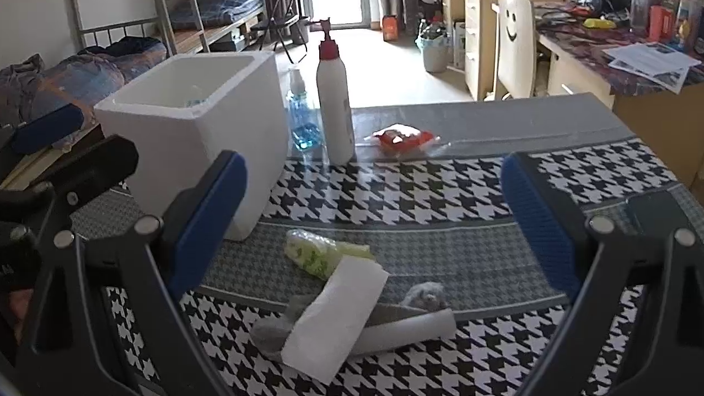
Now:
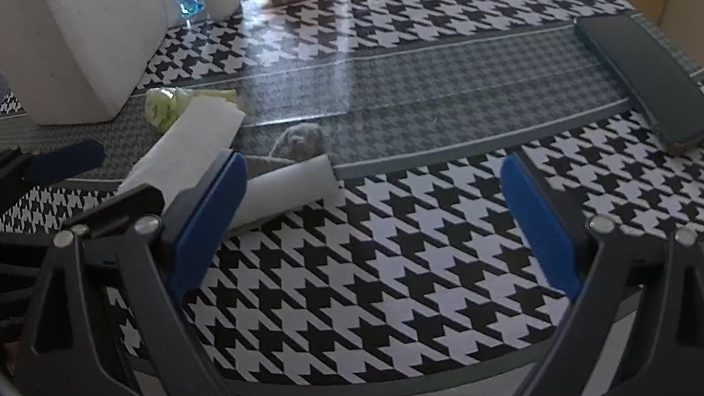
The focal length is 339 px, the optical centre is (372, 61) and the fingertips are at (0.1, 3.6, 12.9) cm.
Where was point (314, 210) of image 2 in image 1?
[434, 341]
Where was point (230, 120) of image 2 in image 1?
[378, 278]
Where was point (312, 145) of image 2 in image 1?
[439, 301]
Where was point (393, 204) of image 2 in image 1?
[487, 339]
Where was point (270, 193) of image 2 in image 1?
[409, 332]
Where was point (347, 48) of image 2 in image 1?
[455, 217]
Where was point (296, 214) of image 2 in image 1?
[421, 343]
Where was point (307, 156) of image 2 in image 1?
[436, 308]
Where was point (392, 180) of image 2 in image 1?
[486, 323]
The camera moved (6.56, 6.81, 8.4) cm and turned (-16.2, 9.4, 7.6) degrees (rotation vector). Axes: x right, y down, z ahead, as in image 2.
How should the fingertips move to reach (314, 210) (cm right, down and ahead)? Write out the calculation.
In image 1: (434, 341)
Lens distortion: too large to triangulate
Depth by eye ~ 16.4 cm
Right of the camera ~ -3.0 cm
Down from the camera ~ 7.8 cm
Offset = (right, down, depth) - fingertips = (-3.0, 7.8, 16.4) - (0.1, 3.6, 12.9) = (-3.1, 4.2, 3.5) cm
Between the fingers? no
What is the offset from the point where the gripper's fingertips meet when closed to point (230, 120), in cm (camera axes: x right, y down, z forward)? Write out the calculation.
In image 1: (378, 278)
Lens distortion: too large to triangulate
Depth by eye ~ 18.2 cm
Right of the camera ~ -8.2 cm
Down from the camera ~ 3.4 cm
Offset = (right, down, depth) - fingertips = (-8.2, 3.4, 18.2) - (0.1, 3.6, 12.9) = (-8.3, -0.2, 5.3) cm
Between the fingers? no
